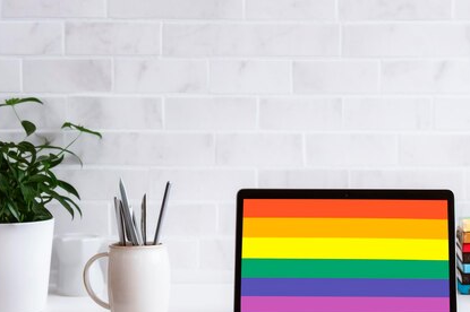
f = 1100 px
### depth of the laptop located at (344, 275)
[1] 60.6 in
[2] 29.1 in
1

